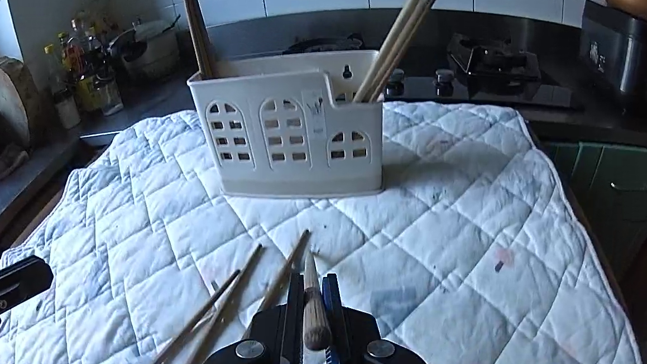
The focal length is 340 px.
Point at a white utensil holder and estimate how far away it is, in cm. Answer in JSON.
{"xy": [286, 130], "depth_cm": 33.6}
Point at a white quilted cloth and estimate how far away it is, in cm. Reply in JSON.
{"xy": [471, 262], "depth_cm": 28.0}
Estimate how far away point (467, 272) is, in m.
0.273
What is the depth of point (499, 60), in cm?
68.1
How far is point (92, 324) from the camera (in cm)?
26.6
